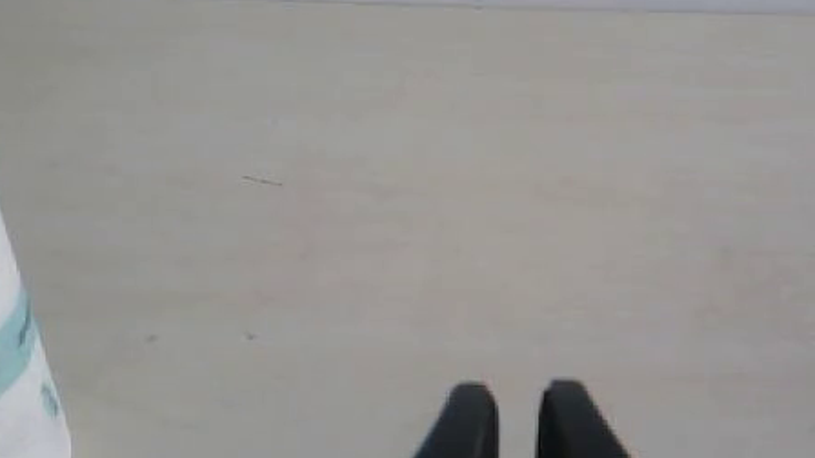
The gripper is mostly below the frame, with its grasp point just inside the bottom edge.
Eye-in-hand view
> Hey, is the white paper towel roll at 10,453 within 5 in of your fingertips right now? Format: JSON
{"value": false}
